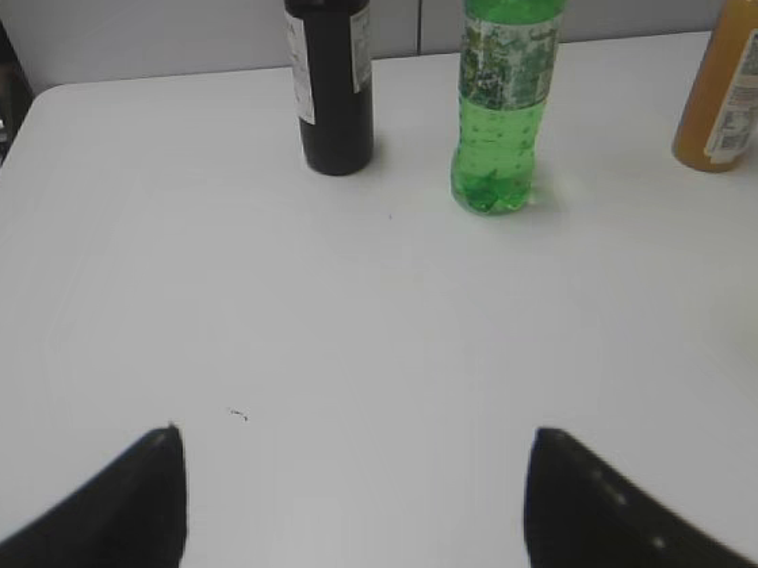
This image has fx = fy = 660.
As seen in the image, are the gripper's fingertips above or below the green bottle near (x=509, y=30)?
The gripper's fingertips appear below the green bottle near (x=509, y=30) in the image.
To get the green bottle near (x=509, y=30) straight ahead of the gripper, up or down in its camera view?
Up, toward the green bottle near (x=509, y=30).
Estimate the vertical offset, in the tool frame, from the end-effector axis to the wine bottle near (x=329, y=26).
Looks like 8.8 cm up.
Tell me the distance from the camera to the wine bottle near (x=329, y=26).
I'd say 43.5 cm.
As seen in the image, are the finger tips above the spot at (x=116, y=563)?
Yes.
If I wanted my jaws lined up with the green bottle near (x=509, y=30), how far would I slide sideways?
Best guess: 9.1 cm to the right.
